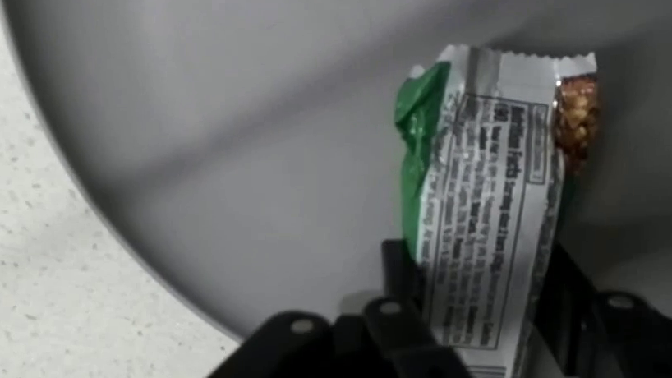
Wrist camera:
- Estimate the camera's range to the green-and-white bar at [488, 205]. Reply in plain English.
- That's 143 mm.
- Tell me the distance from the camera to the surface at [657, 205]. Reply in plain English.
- Maybe 177 mm.
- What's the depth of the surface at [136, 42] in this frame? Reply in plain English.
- Its depth is about 179 mm.
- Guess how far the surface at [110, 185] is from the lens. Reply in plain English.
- Roughly 191 mm.
